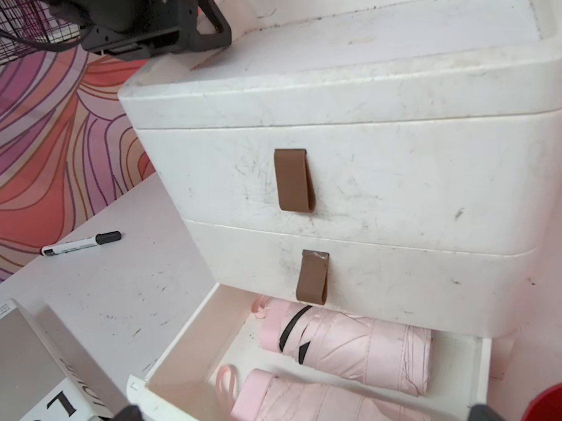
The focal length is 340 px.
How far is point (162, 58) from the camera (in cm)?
26.4
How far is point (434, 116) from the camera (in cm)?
14.8
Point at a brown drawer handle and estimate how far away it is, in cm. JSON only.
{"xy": [296, 192], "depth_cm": 20.4}
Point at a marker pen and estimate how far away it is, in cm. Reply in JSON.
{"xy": [109, 237], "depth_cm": 56.9}
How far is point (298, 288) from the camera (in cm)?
25.0
